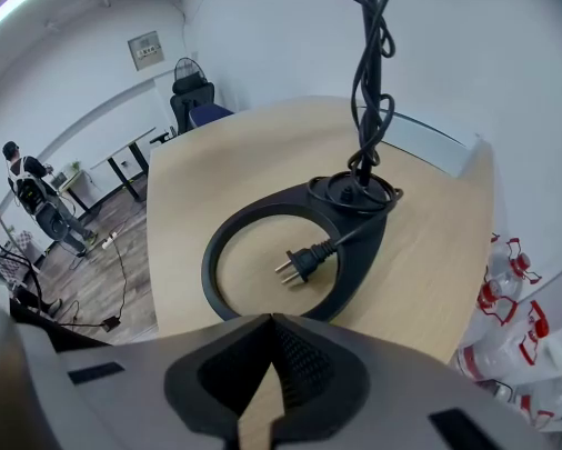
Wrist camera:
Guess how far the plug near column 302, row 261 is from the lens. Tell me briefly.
Around 5.1 inches.
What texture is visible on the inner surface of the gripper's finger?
The inner surface of the gripper's finger has a fine, grid-like texture.
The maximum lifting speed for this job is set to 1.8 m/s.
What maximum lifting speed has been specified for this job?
The specified maximum lifting speed is 1.8 m/s.
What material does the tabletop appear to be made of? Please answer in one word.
Wood
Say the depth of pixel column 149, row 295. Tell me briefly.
Around 39.3 inches.
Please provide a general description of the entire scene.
A black stand with a ring-shaped base and a cable wound around its pole rests on a light-coloured table, with part of a gripper visible in the foreground. In the background, a person stands on the left side of a white-walled room near some desks and an office chair. Several clear containers with red caps are located on the right.
